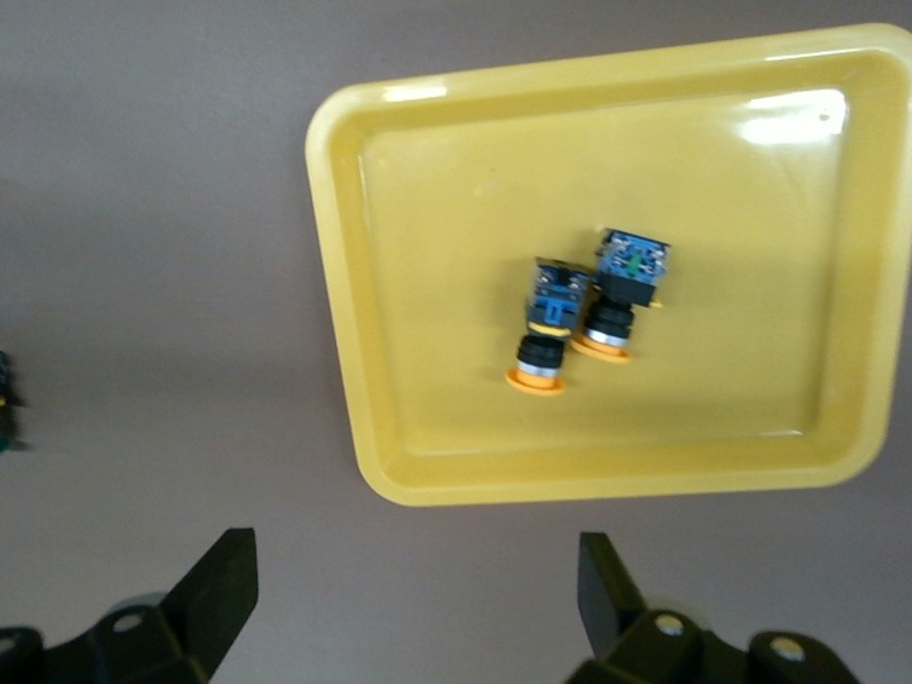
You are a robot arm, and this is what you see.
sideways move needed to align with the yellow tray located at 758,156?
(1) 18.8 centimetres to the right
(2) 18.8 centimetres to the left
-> 1
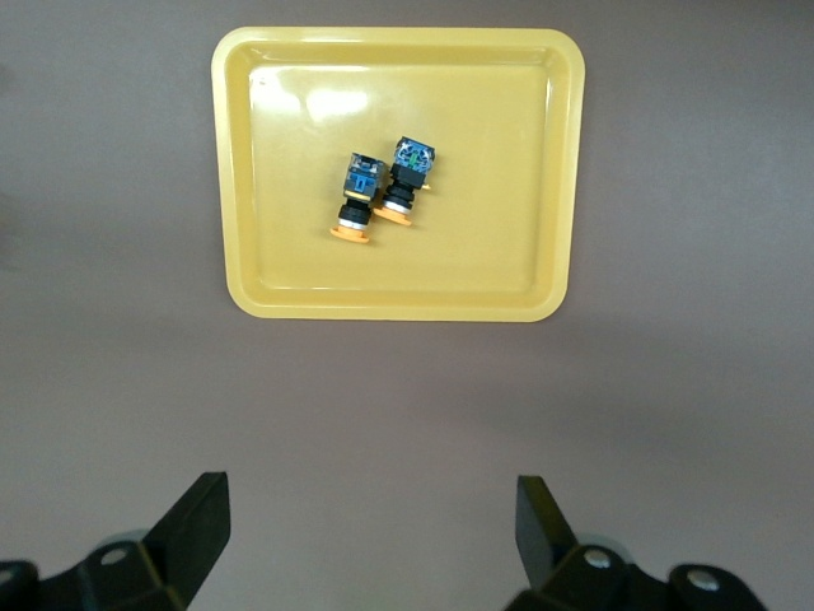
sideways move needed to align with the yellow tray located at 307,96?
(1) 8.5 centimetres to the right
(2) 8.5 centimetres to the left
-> 2
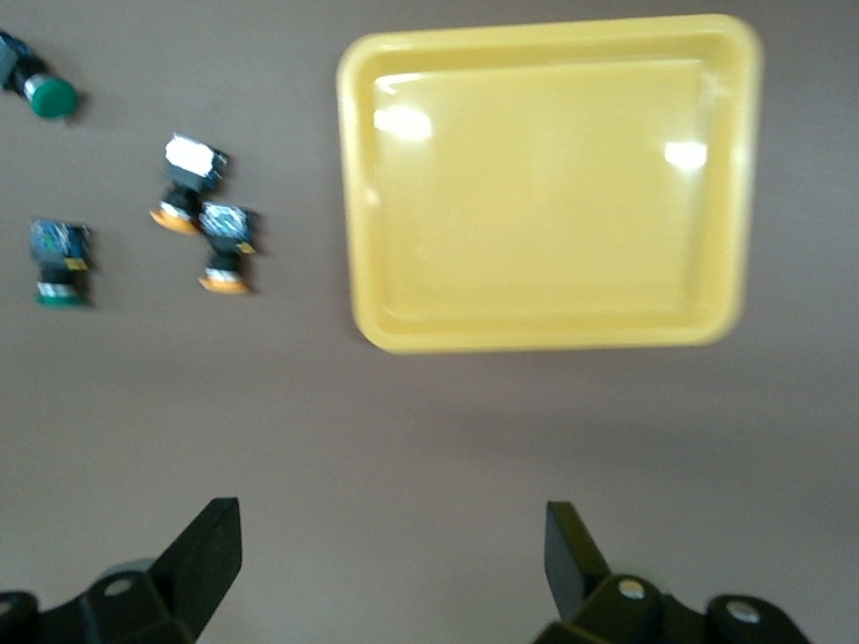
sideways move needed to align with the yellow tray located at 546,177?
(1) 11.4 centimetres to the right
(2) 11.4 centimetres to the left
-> 1
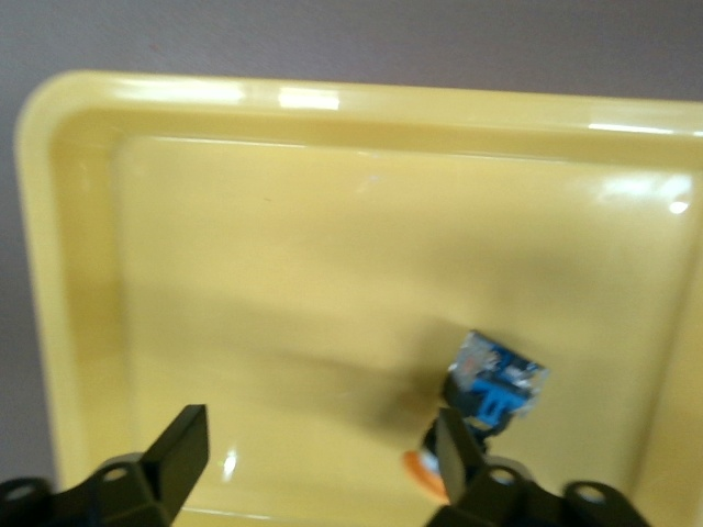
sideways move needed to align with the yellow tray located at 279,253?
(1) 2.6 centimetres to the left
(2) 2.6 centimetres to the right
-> 1
